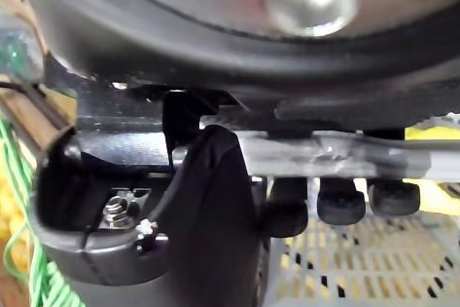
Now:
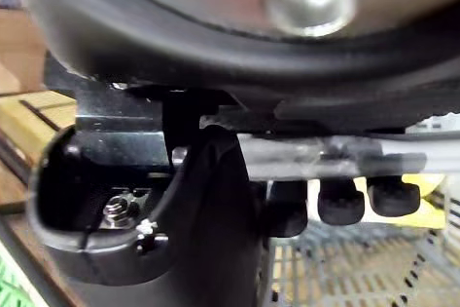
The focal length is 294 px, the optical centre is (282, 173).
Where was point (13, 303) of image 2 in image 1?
hidden
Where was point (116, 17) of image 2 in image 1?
on the gripper
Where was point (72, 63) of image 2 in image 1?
on the gripper
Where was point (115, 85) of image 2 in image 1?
on the gripper
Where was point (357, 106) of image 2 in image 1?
on the gripper
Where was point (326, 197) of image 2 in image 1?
on the gripper
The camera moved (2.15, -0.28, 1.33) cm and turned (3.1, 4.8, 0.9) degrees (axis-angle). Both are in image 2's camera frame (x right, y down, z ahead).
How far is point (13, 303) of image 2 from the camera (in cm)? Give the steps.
Same point in image 1: hidden, so can't triangulate
Estimated depth ≈ 33.7 cm
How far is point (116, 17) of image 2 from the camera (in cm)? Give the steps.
Same point in image 1: it moves with the camera, so can't triangulate
Estimated depth ≈ 4.2 cm
